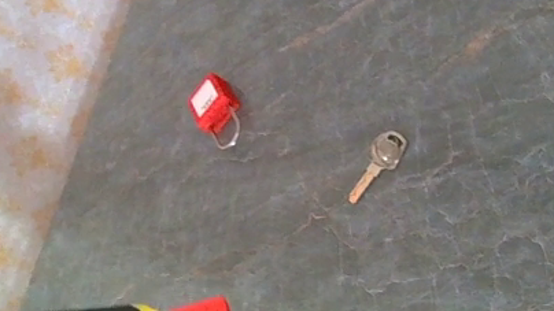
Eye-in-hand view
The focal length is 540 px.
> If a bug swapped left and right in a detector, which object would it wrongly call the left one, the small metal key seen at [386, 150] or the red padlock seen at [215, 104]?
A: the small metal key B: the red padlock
A
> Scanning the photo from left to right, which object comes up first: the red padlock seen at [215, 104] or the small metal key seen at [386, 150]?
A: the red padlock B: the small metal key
A
